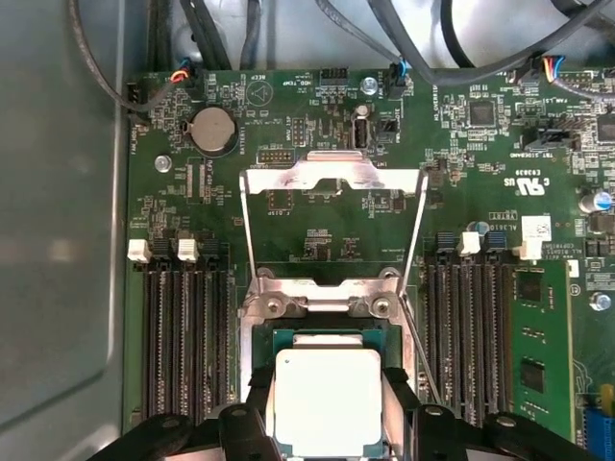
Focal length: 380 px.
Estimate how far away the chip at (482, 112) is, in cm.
18.2
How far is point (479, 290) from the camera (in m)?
0.165
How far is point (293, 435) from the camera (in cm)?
15.5
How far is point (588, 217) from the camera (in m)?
0.170
